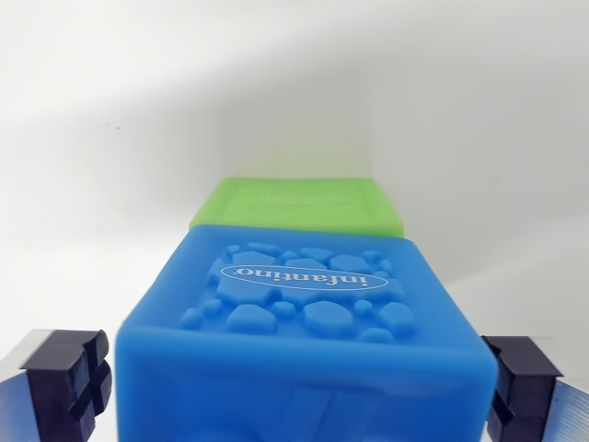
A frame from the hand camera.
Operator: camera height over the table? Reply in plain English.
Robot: The camera is at 16.4 centimeters.
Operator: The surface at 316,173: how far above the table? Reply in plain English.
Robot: Its height is 0.0 centimeters.
